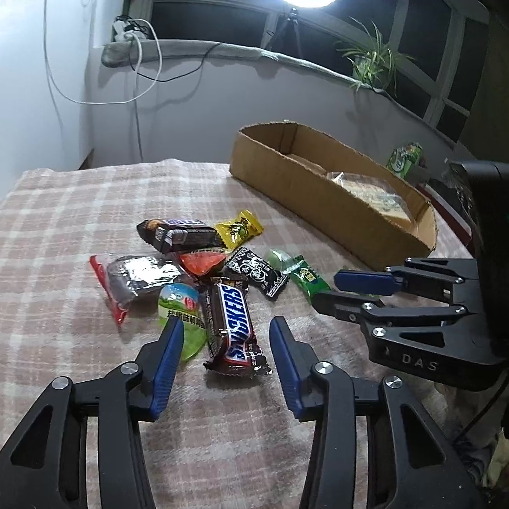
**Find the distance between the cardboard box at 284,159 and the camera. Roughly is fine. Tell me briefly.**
About 23 cm.

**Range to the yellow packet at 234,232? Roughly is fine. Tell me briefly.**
Somewhere near 22 cm.

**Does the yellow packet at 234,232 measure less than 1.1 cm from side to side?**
no

